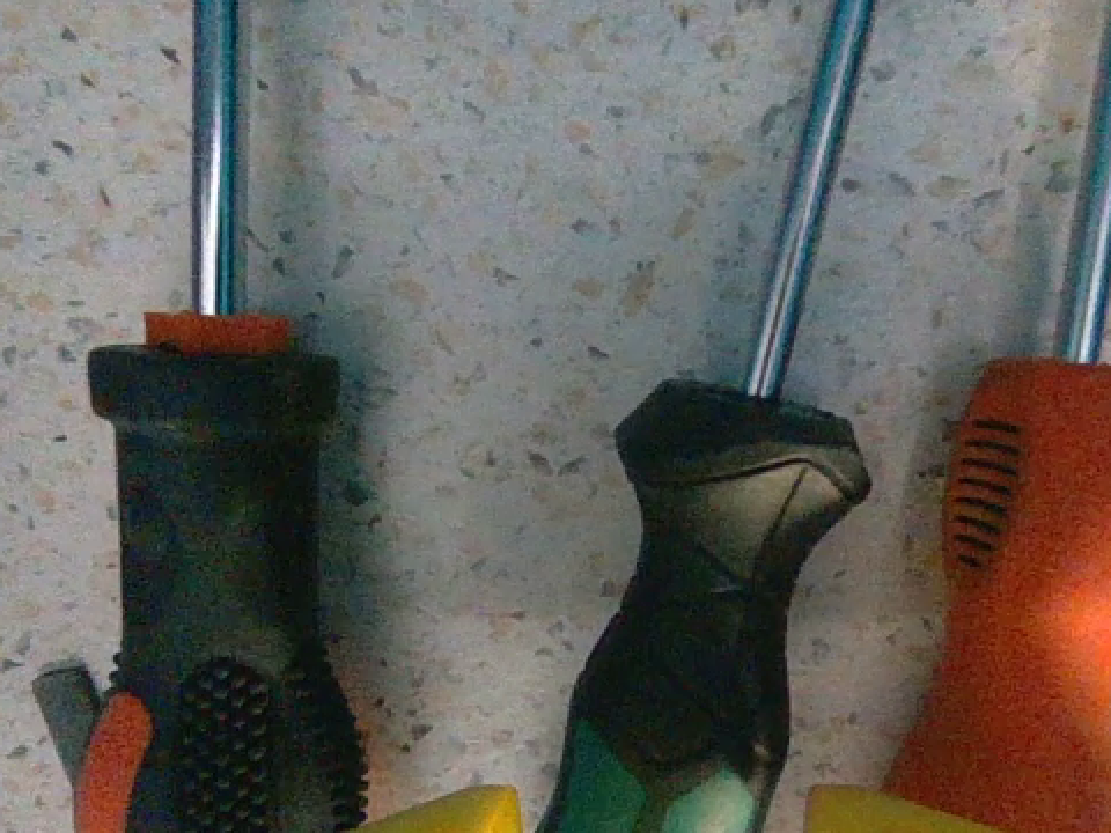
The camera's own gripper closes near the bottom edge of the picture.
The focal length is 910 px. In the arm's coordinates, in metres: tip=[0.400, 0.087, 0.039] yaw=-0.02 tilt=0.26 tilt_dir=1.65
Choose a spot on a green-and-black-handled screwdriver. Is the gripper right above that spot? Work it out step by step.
Green-and-black-handled screwdriver: at (690, 695)
Spot straight below the gripper: (662, 831)
Gap right in the image ≈ 0.003 m
Gap up in the image ≈ 0.014 m
Image right, in the arm's axes = (cos(yaw), sin(yaw)) = (cos(-0.02), sin(-0.02)) = (1.000, -0.020)
Image up, in the arm's axes = (-sin(yaw), cos(yaw)) = (0.020, 1.000)
Move = gap right × image right + gap up × image up = 0.003 × (1.000, -0.020) + 0.014 × (0.020, 1.000) = (0.003, 0.014) m
New position = tip + move = (0.400, 0.087) + (0.003, 0.014) = (0.403, 0.101) m
Length of the move = √(0.003² + 0.014²) = 0.014 m
Lined up (within 0.02 m)? 0.014 < 0.02, so yes
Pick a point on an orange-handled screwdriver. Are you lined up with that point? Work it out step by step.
Orange-handled screwdriver: at (1040, 602)
Spot straight below the gripper: (662, 831)
Gap right in the image ≈ 0.039 m
Gap up in the image ≈ 0.023 m
Image right, in the arm's axes = (cos(yaw), sin(yaw)) = (cos(-0.02), sin(-0.02)) = (1.000, -0.020)
Image up, in the arm's axes = (-sin(yaw), cos(yaw)) = (0.020, 1.000)
Move = gap right × image right + gap up × image up = 0.039 × (1.000, -0.020) + 0.023 × (0.020, 1.000) = (0.039, 0.022) m
New position = tip + move = (0.400, 0.087) + (0.039, 0.022) = (0.439, 0.109) m
Length of the move = √(0.039² + 0.022²) = 0.045 m
Lined up (within 0.02 m)? 0.045 ≥ 0.02, so no
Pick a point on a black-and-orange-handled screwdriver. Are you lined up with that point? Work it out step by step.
Black-and-orange-handled screwdriver: at (209, 602)
Spot straight below the gripper: (662, 831)
Gap right in the image ≈ -0.046 m
Gap up in the image ≈ 0.023 m
Image right, in the arm's axes = (cos(yaw), sin(yaw)) = (cos(-0.02), sin(-0.02)) = (1.000, -0.020)
Image up, in the arm's axes = (-sin(yaw), cos(yaw)) = (0.020, 1.000)
Move = gap right × image right + gap up × image up = -0.046 × (1.000, -0.020) + 0.023 × (0.020, 1.000) = (-0.046, 0.024) m
New position = tip + move = (0.400, 0.087) + (-0.046, 0.024) = (0.354, 0.111) m
Length of the move = √((-0.046)² + 0.024²) = 0.052 m
Lined up (within 0.02 m)? 0.052 ≥ 0.02, so no
